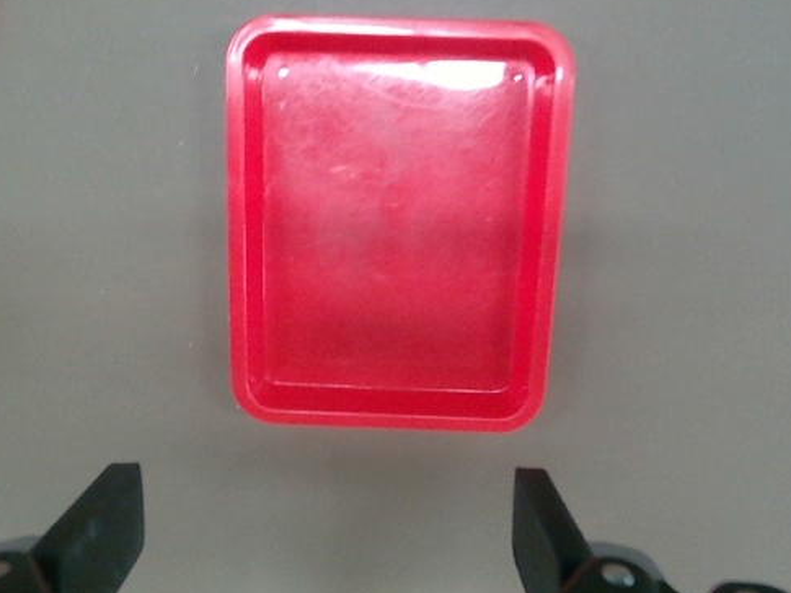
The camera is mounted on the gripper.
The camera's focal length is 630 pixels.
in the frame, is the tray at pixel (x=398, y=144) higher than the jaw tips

Yes.

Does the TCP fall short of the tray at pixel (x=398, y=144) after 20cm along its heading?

Yes.

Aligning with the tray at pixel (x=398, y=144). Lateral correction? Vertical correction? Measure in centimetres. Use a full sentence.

The lateral and vertical move bringing the gripper in line with the tray at pixel (x=398, y=144) is 3.3cm to the right and 10.6cm up.

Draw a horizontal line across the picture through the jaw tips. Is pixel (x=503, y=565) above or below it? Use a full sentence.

Pixel (x=503, y=565) appears below the jaw tips in the picture.

